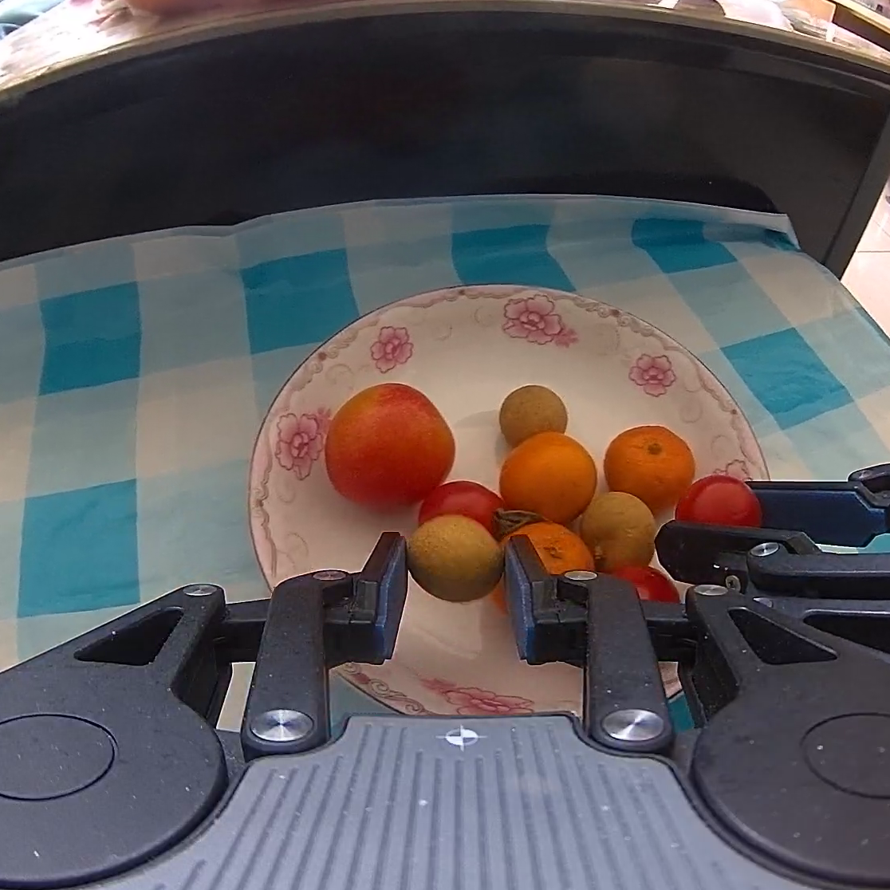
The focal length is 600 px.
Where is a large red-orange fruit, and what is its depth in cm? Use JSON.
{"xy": [388, 443], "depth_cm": 18.9}
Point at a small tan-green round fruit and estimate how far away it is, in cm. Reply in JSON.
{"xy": [454, 557], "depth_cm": 14.4}
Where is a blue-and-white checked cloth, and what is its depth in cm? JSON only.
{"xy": [88, 383], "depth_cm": 24.5}
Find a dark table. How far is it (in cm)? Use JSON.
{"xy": [382, 80], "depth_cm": 23.5}
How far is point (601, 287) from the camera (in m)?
0.305
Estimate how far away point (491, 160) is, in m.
0.283
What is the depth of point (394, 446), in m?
0.190
